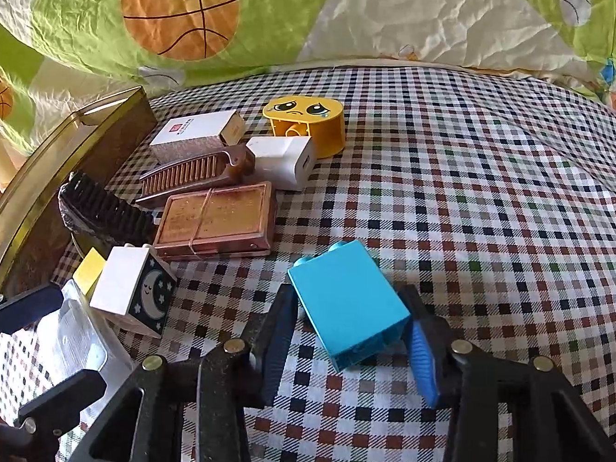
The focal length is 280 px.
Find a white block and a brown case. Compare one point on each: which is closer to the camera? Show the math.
White block: pixel (284, 161), depth ≈ 16.8 cm
Brown case: pixel (225, 219), depth ≈ 14.7 cm
Depths: 14.7 < 16.8
Closer to the camera: brown case
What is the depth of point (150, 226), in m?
0.15
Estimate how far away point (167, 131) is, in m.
0.21
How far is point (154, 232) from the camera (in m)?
0.15
